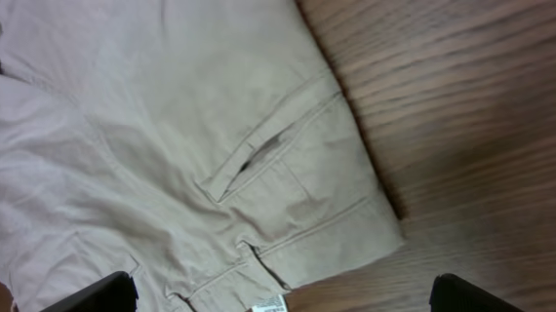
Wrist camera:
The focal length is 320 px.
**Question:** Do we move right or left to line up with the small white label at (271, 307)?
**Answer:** left

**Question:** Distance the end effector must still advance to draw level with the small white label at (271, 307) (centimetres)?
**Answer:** 12.7 cm

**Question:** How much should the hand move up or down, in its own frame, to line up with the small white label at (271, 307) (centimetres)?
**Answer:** 14.5 cm down

